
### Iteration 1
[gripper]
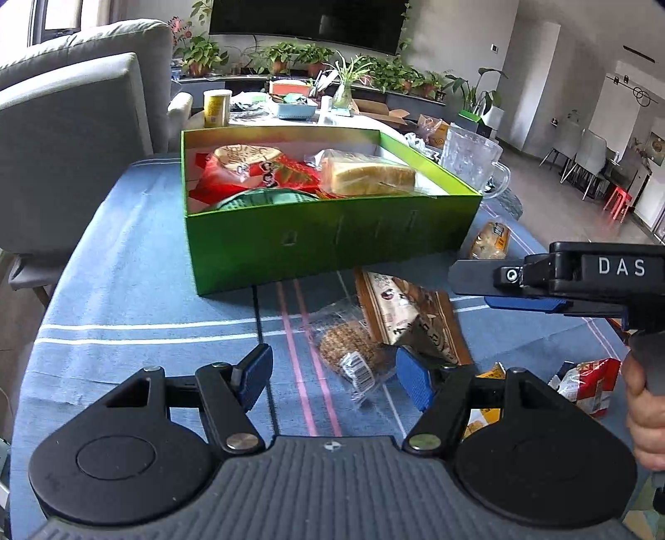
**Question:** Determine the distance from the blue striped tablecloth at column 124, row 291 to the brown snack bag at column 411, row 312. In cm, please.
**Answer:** 21.1 centimetres

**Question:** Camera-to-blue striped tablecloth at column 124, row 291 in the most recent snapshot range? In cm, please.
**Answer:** 20.3 centimetres


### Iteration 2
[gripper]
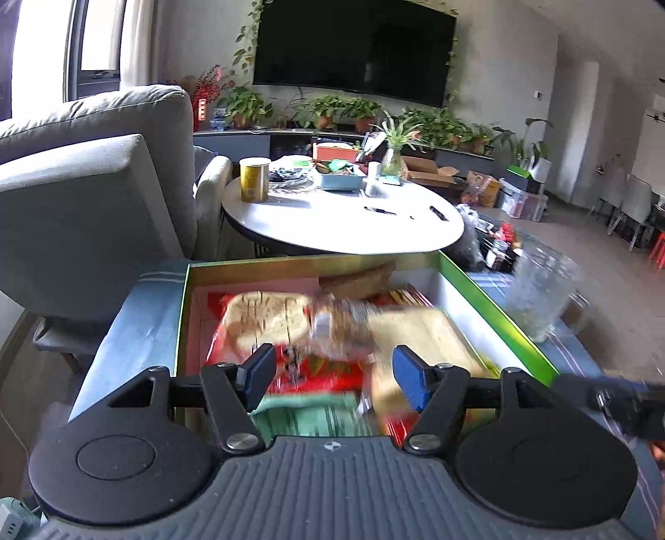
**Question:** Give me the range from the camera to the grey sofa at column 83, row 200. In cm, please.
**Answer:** 30.1 centimetres

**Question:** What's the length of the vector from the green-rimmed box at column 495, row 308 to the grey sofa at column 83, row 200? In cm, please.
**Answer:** 49.5 centimetres

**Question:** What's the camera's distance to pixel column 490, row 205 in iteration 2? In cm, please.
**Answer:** 241.7 centimetres

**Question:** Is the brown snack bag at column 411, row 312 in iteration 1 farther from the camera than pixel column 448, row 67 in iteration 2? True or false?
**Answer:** false


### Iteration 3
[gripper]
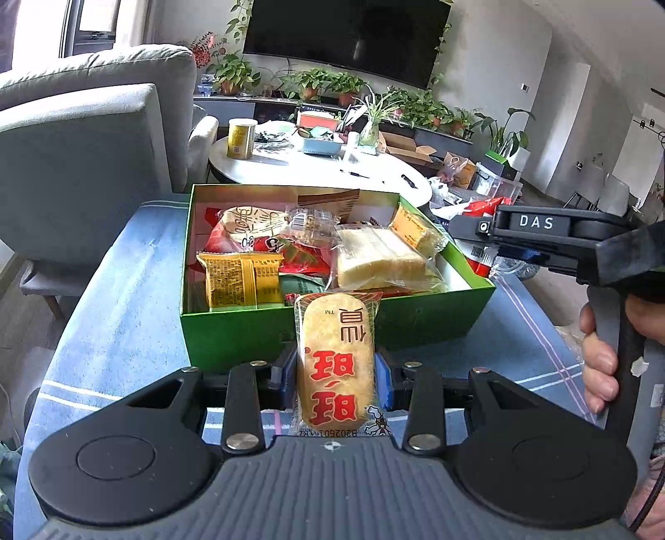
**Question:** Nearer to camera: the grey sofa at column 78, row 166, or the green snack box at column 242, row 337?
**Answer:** the green snack box

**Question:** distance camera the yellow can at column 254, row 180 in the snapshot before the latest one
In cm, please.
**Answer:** 80.6 centimetres

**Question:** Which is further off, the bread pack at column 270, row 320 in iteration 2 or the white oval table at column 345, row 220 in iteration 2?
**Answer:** the white oval table

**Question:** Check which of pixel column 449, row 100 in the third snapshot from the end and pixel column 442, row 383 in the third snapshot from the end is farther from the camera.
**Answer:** pixel column 449, row 100 in the third snapshot from the end

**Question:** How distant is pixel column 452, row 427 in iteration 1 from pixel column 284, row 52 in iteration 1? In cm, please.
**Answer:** 249.3 centimetres

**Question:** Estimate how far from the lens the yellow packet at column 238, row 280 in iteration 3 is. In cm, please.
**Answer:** 21.1 centimetres

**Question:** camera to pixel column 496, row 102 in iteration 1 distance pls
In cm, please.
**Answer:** 258.1 centimetres

